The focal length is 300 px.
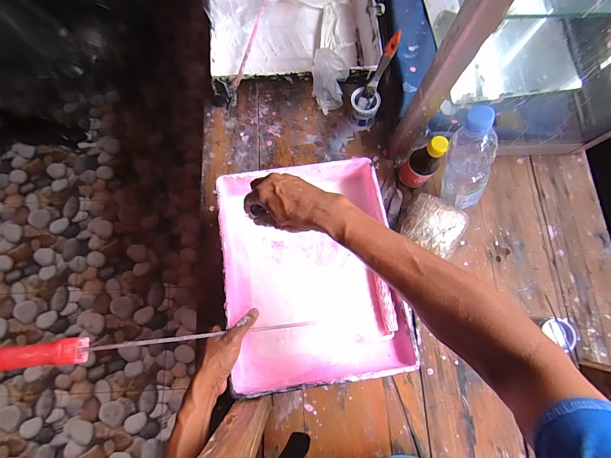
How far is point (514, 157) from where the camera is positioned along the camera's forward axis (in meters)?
0.603

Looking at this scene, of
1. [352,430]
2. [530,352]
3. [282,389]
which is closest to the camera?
[530,352]

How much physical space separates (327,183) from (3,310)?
1550 mm

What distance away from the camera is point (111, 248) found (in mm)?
1308

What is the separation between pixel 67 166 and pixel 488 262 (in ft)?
5.669

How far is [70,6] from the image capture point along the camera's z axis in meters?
1.040

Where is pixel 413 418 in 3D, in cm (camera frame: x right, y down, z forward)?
(18.5, 32.6, 50.9)

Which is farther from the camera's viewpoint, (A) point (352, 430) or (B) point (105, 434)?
(B) point (105, 434)

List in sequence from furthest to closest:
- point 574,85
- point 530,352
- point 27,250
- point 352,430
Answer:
point 27,250
point 574,85
point 352,430
point 530,352

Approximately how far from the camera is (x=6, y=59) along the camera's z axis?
3.545 feet

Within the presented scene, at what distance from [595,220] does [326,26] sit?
0.675 metres

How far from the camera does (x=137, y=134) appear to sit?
4.583ft

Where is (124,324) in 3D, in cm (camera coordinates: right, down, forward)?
(-75.4, 39.8, 123.6)

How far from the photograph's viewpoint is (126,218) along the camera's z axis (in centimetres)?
133.0

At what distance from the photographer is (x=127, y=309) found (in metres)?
1.246

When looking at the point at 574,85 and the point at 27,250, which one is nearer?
the point at 574,85

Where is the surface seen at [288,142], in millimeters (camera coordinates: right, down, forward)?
(-35, -180, 618)

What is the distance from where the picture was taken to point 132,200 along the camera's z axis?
1.333m

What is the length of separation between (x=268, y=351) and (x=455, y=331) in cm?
28.5

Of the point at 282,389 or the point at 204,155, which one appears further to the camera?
the point at 204,155

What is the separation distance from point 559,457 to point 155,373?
4.385ft

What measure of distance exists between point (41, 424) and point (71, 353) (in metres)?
1.222

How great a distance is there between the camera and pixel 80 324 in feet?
4.035
